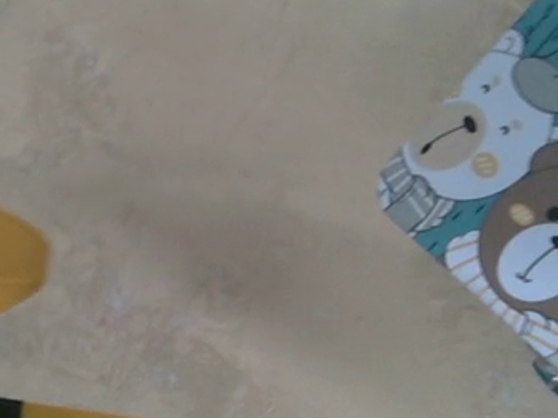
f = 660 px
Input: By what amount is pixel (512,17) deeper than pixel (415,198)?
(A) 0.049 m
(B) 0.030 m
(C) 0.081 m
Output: C
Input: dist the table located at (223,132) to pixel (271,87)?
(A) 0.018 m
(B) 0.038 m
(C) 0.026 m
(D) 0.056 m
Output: B
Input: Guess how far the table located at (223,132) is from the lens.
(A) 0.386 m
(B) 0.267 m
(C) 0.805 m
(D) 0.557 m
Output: A
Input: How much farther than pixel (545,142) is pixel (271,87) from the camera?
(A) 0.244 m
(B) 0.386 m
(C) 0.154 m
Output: C
